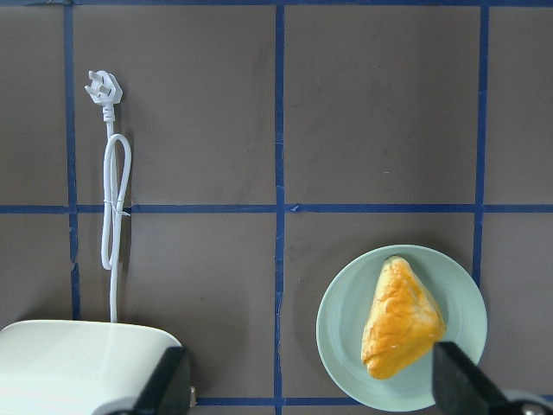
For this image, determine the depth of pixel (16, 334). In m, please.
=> 0.436 m.
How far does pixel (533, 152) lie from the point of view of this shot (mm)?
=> 471 mm.
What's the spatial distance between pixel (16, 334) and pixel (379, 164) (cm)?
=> 45.0 cm.
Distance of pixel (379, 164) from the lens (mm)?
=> 471 mm.
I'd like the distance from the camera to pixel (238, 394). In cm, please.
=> 49.1 cm.
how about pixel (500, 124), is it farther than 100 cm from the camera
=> Nope.
